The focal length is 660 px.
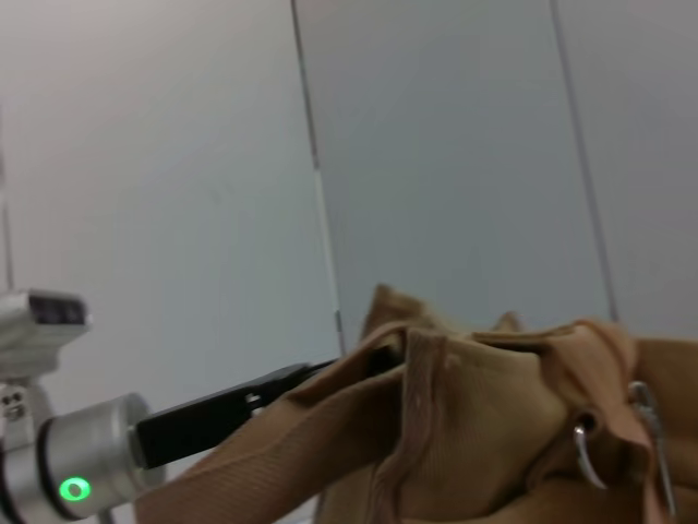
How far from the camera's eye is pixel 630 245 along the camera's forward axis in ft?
2.006

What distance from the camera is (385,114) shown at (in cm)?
84.9

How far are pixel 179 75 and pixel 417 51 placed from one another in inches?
11.59

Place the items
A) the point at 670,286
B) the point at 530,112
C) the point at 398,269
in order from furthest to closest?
the point at 398,269
the point at 530,112
the point at 670,286

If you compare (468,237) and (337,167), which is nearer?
(468,237)

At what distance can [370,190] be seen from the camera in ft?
2.852

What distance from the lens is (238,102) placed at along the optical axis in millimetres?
868

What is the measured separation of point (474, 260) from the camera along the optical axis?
2.443 ft

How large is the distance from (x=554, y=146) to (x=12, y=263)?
22.02 inches

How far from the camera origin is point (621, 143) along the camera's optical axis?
618 millimetres

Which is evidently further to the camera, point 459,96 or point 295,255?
point 295,255

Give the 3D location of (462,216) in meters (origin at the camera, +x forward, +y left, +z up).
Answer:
(0.758, -0.122, 0.054)

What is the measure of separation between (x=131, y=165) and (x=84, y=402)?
0.268 metres

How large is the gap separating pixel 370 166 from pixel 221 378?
0.329 m

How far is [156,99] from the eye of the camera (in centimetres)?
79.9

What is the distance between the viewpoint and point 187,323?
0.774 m

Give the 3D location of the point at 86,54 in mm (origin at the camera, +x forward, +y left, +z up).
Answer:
(755, 305, 237)

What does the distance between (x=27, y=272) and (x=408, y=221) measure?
0.428 metres

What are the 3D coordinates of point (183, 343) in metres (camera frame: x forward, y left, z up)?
(0.769, 0.200, -0.092)

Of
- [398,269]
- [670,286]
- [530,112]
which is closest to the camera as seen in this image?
[670,286]

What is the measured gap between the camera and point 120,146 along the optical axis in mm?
761

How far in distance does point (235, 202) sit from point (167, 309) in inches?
6.46

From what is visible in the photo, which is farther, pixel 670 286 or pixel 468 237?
pixel 468 237
